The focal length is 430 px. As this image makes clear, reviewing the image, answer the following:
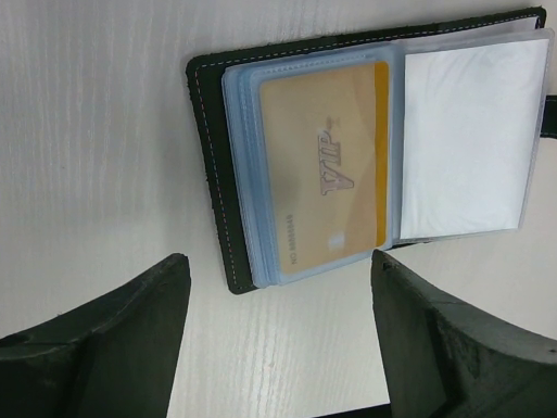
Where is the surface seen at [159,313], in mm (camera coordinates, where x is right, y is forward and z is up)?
(-31, 111, -27)

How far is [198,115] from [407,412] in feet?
0.38

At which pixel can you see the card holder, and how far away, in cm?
(216, 165), 16.1 cm

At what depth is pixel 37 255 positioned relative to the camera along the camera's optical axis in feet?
0.53

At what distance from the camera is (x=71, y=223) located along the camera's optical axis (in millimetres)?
159

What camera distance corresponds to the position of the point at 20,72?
13.4 centimetres

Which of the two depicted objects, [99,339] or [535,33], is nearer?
[99,339]

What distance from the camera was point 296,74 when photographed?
154mm

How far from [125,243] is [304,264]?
0.08m

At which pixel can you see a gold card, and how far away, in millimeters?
(324,171), 174 millimeters

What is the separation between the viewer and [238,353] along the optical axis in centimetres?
21.3

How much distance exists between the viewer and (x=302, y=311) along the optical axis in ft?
0.70

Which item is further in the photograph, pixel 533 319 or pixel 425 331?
pixel 533 319

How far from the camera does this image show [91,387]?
0.07 metres

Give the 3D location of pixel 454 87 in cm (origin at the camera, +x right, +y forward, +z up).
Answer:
(7.3, 17.7, 5.1)

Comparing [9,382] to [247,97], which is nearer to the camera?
[9,382]

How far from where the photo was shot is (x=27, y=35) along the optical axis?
13.1 cm

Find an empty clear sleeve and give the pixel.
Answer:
(466, 144)

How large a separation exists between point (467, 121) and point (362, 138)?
0.05 meters

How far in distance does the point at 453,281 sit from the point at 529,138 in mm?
94
